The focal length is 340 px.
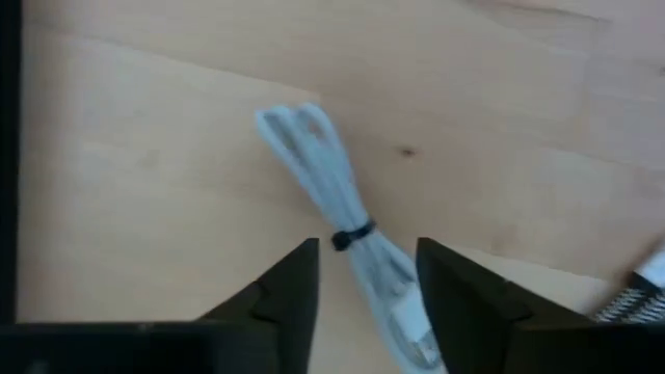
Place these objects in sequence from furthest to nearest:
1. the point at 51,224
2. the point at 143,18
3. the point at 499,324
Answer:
the point at 51,224
the point at 143,18
the point at 499,324

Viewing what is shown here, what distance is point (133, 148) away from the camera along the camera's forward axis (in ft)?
0.452

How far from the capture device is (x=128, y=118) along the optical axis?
135 millimetres

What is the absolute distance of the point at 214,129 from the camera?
0.134 meters

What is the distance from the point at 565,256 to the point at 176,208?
0.538 feet

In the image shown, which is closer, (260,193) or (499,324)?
(499,324)

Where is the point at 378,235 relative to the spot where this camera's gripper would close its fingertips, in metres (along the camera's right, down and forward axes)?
(0.008, -0.001, 0.027)

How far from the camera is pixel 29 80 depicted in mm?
133

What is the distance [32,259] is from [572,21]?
0.785 feet

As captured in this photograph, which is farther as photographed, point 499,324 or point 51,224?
point 51,224

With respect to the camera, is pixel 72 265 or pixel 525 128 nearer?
pixel 525 128

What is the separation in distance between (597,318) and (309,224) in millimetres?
129

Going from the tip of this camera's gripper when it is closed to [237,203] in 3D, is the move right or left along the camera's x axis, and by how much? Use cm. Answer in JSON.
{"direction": "left", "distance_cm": 5.1}

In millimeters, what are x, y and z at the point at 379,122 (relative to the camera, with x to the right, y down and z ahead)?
(17, -26, 129)

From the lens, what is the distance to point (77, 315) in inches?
6.22

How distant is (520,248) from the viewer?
0.452 feet

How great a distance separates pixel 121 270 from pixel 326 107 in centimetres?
11.8

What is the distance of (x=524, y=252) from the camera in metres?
0.138

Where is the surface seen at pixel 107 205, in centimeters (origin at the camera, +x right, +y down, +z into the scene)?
(-9.9, 0.6, 14.4)

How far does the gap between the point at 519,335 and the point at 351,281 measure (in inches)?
3.65

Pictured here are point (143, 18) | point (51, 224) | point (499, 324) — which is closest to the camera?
point (499, 324)

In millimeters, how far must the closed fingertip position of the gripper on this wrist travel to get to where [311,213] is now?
37

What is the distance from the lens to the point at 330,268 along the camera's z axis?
5.69 inches

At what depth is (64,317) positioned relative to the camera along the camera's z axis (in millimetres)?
158

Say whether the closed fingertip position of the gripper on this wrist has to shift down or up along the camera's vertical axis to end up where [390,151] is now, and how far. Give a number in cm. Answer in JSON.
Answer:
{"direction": "up", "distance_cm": 3.4}

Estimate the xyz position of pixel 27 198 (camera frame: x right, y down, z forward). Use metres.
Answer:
(-0.135, 0.004, 0.145)

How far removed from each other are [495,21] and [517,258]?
0.093 m
